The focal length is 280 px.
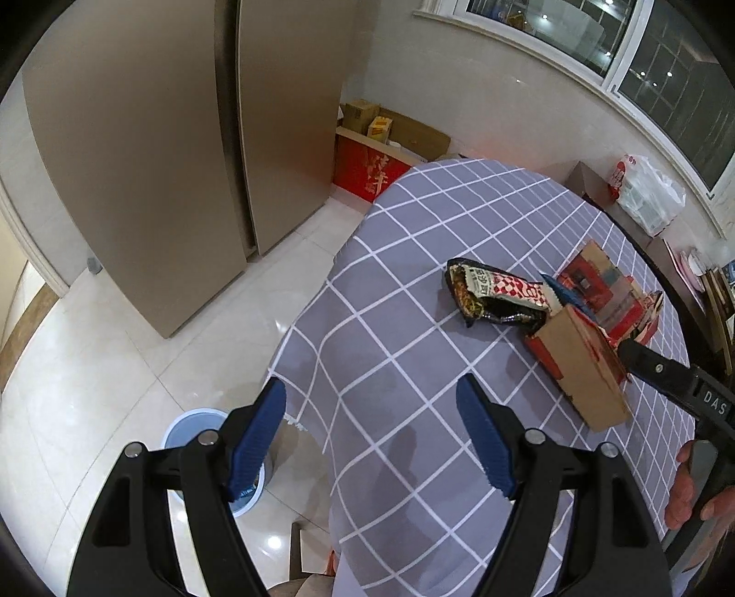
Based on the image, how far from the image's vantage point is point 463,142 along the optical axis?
1.024 meters

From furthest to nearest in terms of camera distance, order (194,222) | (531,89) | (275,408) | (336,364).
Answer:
(531,89) > (194,222) > (336,364) > (275,408)

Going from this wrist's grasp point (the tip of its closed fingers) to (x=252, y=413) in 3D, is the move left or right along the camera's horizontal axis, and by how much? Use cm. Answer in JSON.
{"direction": "left", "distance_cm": 3.9}

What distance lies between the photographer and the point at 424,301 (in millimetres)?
182

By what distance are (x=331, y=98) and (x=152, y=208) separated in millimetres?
668

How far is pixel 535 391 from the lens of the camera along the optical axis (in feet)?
0.528

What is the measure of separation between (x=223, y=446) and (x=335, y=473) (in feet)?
0.305

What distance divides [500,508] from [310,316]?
0.170 m

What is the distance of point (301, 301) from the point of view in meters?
0.960

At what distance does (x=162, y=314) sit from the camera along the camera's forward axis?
0.689 metres

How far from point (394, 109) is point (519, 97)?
1.880ft

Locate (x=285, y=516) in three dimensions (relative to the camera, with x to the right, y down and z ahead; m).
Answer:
(-0.237, 0.588, 0.601)

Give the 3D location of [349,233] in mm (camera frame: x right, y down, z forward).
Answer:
(-89, -306, 1164)

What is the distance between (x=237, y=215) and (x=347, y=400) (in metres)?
0.850

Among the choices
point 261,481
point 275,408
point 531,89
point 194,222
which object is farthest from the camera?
point 531,89

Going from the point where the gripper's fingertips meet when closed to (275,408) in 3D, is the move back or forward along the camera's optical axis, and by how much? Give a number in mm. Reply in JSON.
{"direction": "back", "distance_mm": 32}

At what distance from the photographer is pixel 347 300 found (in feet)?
0.569

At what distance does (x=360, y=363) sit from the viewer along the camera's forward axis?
0.153 metres

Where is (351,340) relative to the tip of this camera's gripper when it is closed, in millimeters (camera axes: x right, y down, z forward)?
(-11, -16, 30)

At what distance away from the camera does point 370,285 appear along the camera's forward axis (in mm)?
181

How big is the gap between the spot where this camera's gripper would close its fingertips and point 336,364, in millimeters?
31

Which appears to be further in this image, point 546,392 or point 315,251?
point 315,251

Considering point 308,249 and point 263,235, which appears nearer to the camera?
point 263,235

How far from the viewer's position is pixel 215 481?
5.4cm

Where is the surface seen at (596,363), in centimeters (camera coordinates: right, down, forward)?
(14.2, 3.6, 13.3)

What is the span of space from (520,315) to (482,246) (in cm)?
7.9

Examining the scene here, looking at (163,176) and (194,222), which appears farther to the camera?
(194,222)
